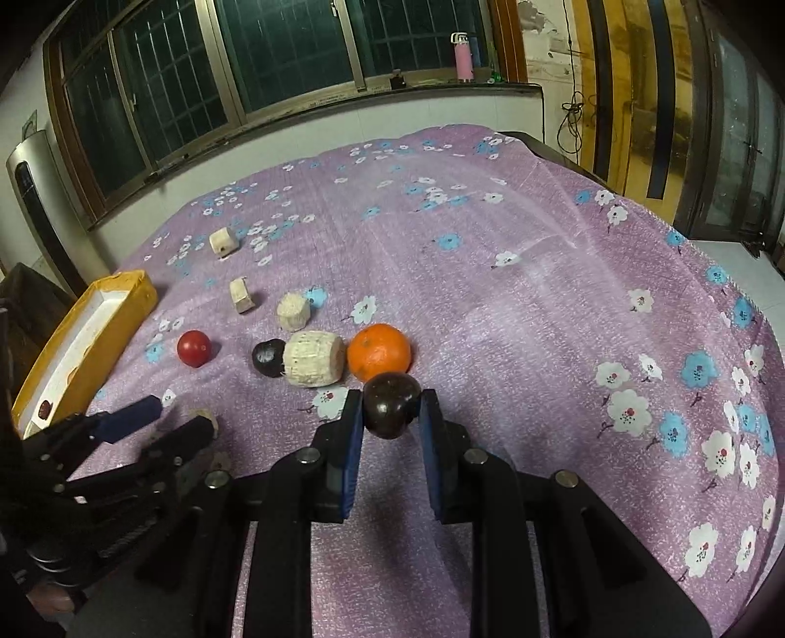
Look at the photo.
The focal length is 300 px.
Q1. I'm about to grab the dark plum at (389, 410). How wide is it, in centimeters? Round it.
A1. 2 cm.

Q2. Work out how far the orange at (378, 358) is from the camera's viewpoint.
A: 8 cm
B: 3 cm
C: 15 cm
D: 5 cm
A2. C

